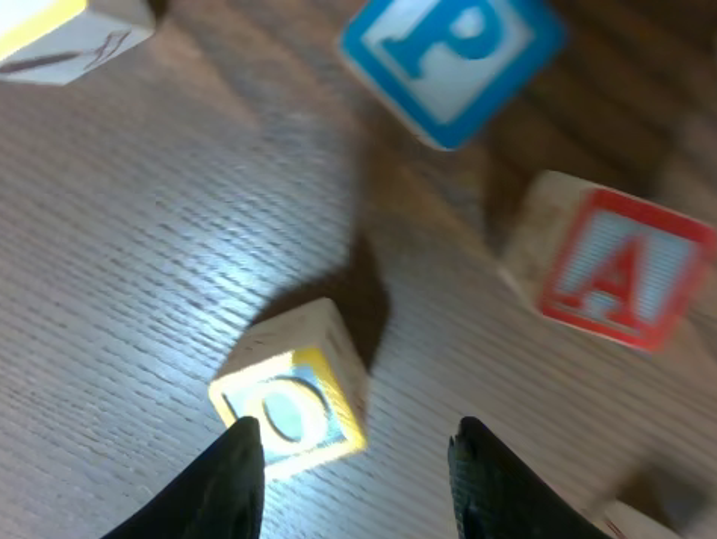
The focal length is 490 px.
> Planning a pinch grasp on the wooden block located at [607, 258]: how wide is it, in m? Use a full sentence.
Measured across, the wooden block located at [607, 258] comes to 0.040 m.
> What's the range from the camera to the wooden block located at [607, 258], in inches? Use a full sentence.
Relative to the camera, the wooden block located at [607, 258] sits at a depth of 3.9 in.
